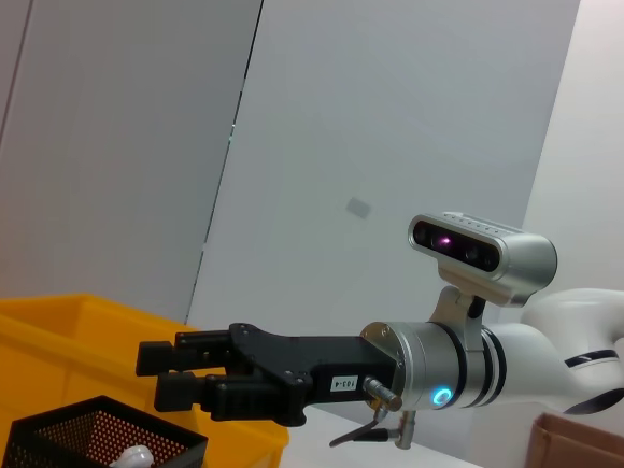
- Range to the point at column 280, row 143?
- 89.7 centimetres
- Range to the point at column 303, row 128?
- 89.0 centimetres
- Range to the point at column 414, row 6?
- 85.9 centimetres
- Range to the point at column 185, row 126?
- 78.4 centimetres
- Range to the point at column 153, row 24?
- 67.0 centimetres
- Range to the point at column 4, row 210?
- 53.5 centimetres
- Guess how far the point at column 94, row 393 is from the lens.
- 42.7 centimetres
